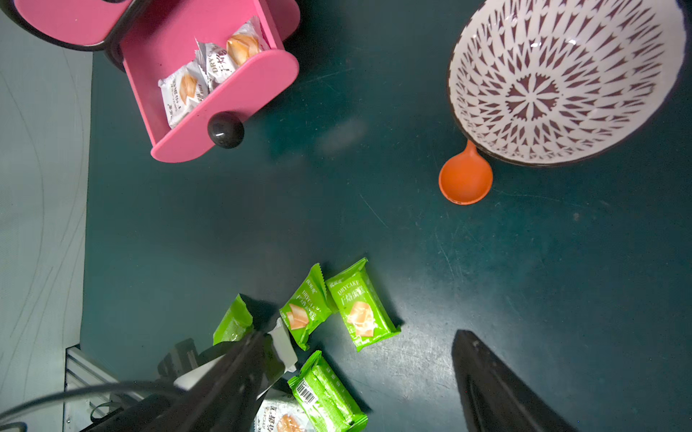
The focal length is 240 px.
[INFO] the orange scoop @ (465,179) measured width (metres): 0.045
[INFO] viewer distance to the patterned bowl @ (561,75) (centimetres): 17.9
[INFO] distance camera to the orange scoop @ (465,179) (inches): 8.3
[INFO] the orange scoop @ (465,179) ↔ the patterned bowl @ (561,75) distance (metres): 0.094
